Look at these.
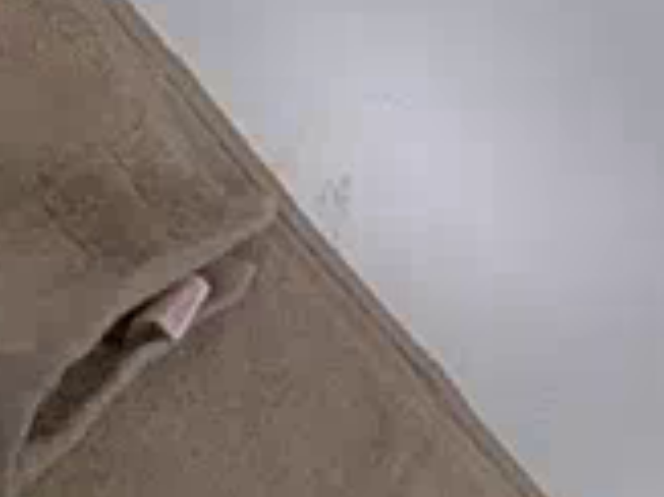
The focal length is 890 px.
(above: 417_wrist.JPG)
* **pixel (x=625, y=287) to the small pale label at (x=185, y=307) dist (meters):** 0.273
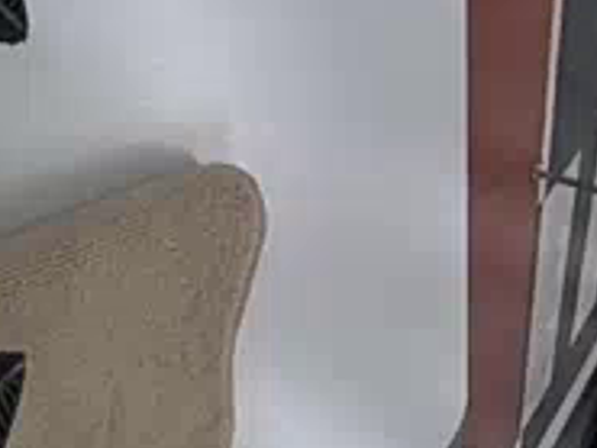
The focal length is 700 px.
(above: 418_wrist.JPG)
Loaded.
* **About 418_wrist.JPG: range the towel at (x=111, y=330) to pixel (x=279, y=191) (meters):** 0.122
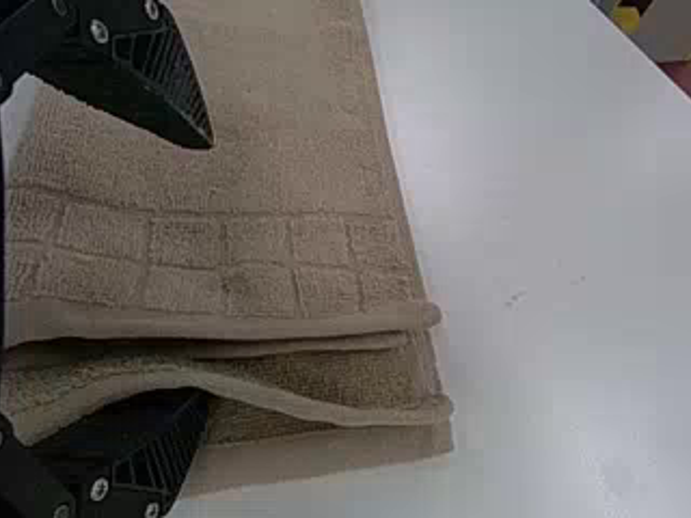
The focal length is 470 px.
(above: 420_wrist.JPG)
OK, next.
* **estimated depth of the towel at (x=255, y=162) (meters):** 0.255
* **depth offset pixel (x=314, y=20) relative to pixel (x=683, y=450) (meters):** 0.119
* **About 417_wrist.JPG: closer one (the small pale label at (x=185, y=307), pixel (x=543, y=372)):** small pale label at (x=185, y=307)
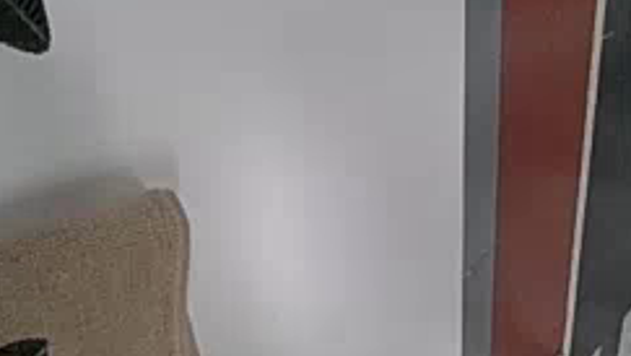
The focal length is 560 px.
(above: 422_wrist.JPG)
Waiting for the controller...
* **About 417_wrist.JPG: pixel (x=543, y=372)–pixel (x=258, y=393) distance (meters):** 0.167
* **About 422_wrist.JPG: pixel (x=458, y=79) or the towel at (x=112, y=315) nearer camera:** towel at (x=112, y=315)
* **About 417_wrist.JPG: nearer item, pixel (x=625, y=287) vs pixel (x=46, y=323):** pixel (x=46, y=323)
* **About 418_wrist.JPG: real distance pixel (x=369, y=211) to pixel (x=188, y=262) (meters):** 0.173
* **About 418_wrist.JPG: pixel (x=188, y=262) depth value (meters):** 0.345
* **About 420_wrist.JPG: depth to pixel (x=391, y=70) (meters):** 0.339
